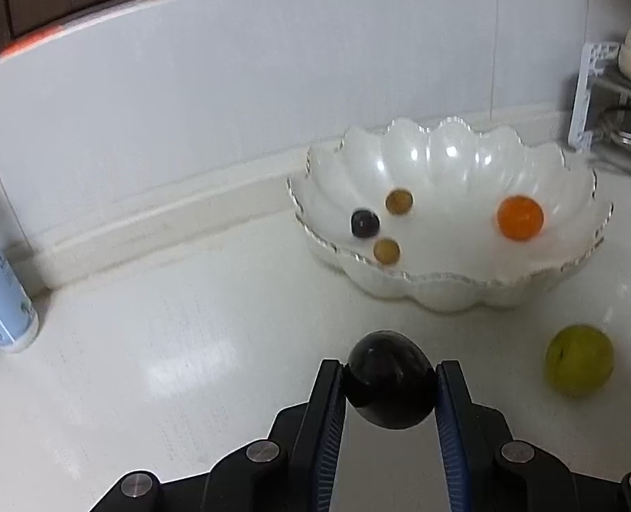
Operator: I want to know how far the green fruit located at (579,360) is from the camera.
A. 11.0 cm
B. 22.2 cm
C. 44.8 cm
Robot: B
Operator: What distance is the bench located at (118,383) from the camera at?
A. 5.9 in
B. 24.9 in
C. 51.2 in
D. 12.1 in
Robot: D
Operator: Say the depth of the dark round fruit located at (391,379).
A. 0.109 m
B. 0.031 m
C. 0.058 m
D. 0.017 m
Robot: A
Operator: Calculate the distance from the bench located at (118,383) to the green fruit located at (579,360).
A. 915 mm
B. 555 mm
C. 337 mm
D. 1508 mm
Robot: C
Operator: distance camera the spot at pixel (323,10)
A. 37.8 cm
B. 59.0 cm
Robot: A
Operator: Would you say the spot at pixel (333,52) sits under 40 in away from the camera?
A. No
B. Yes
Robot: B
